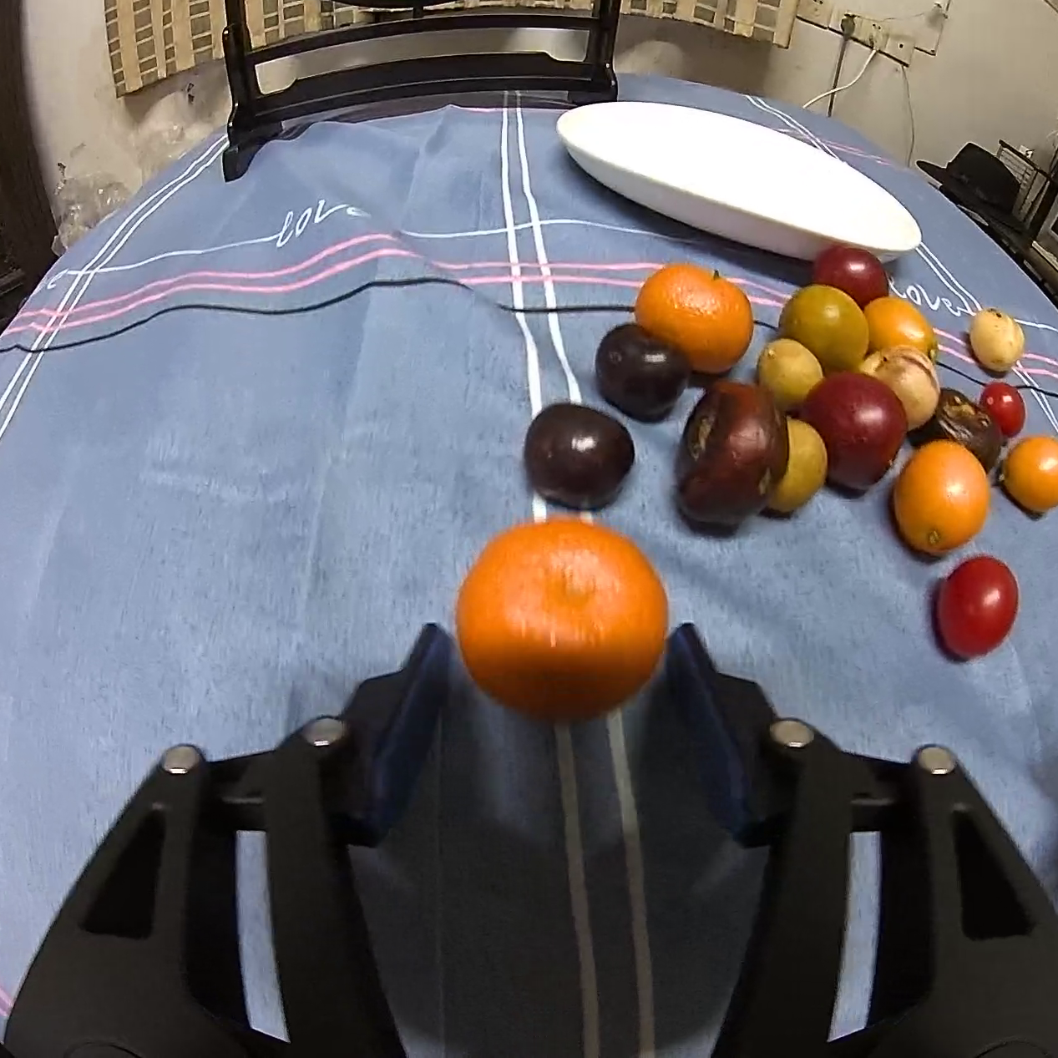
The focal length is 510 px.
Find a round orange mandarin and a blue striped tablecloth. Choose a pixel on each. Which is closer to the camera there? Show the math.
Round orange mandarin: pixel (562, 618), depth ≈ 9.3 cm
Blue striped tablecloth: pixel (224, 491), depth ≈ 14.0 cm
Compare the depths: 9.3 < 14.0
Answer: round orange mandarin
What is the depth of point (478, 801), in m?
0.102
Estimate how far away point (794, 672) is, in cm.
12.3
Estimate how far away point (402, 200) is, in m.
0.251
